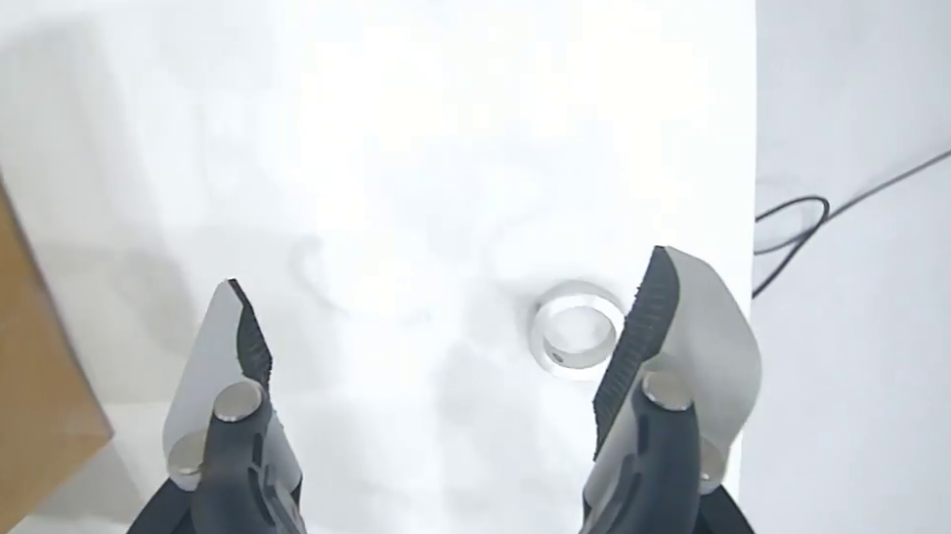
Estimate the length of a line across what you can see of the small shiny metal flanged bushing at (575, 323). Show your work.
True size ~ 5.1 cm
Edge pixels: (553, 374), (593, 285)
Size in the image = sqrt((593 - 553)**2 + (374 - 285)**2) = 98 px
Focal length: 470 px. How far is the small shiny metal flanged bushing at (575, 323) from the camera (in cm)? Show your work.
Depth = focal length * true size / size in the image = 470 * 5.1 / 98 = 24.5 cm
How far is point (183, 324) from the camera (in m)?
0.30
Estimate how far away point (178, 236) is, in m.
0.27
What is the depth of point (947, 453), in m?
0.83
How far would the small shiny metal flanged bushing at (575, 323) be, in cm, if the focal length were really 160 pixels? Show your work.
Depth = focal length * true size / size in the image = 160 * 5.1 / 98 = 8.3 cm
